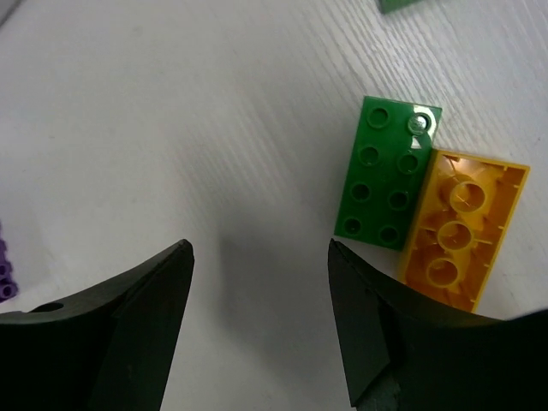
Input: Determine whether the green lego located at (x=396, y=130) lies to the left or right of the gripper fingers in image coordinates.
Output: Right.
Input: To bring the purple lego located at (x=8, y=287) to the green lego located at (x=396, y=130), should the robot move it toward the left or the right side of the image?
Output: Right.
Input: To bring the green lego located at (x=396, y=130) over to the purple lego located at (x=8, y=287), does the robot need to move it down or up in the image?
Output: Down.
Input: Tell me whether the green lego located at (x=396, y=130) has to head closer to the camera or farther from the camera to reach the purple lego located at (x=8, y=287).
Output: Farther.
